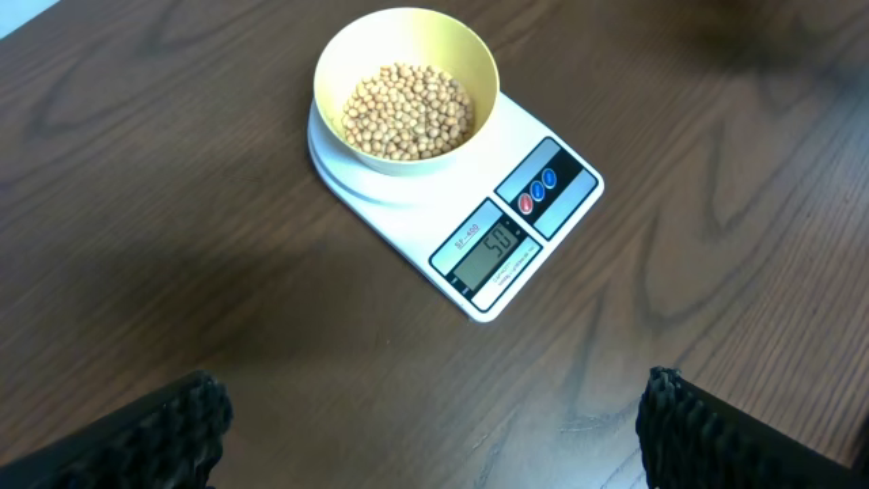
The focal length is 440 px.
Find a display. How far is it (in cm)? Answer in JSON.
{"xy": [496, 245], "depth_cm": 31.7}
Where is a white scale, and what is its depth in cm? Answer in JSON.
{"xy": [475, 219], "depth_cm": 32.0}
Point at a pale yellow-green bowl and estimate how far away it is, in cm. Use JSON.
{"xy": [414, 35], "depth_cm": 31.5}
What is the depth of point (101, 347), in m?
0.300
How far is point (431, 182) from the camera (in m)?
0.310
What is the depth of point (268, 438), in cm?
28.5
